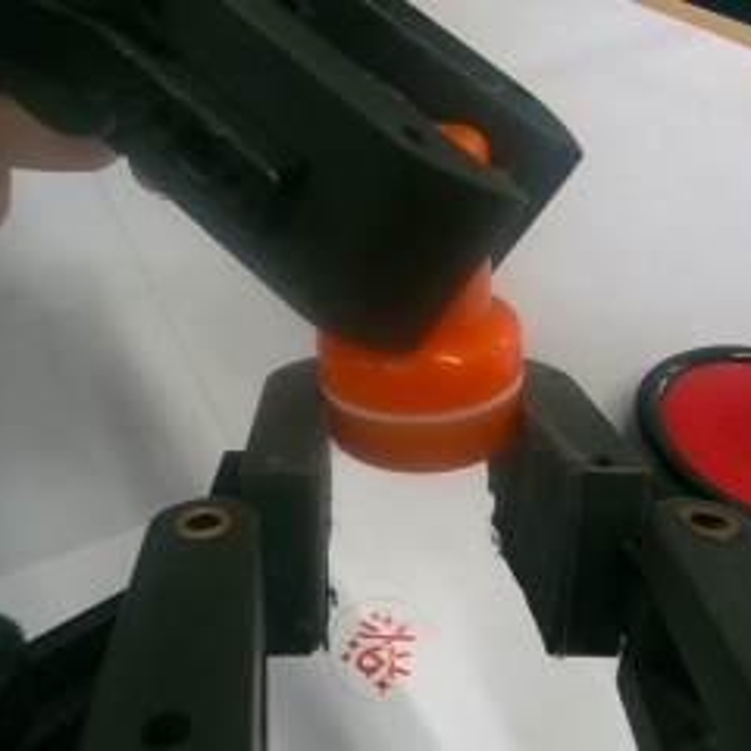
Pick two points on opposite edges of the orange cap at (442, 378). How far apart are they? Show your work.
Actual size ≈ 2.2 cm
Opposite edges: (332, 427), (521, 344)
Size in pixels = √((521 - 332)² + (427 - 344)²) = 206 px
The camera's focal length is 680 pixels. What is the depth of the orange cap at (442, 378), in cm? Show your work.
Distance from the camera = focal length × actual size / size in pixels = 680 × 2.2 / 206 = 7.3 cm
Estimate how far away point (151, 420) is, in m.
0.195
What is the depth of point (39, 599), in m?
0.157
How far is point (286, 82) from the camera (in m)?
0.063
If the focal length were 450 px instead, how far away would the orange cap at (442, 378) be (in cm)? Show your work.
Distance from the camera = focal length × actual size / size in pixels = 450 × 2.2 / 206 = 4.8 cm
